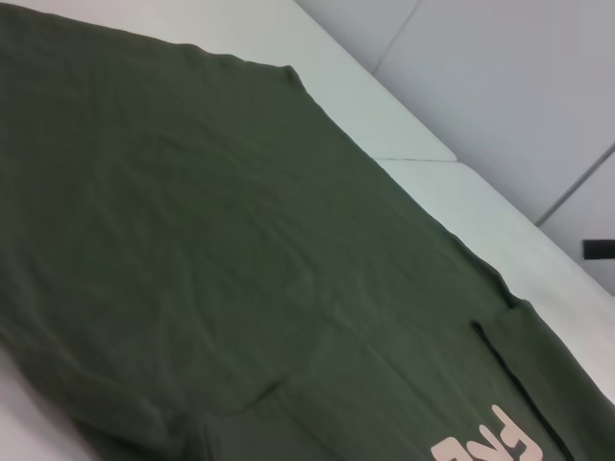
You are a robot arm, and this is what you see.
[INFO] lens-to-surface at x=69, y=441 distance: 244 mm
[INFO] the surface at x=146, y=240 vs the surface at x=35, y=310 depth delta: 81 mm
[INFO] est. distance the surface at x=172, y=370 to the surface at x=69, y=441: 64 mm
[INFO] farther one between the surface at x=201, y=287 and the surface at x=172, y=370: The surface at x=201, y=287
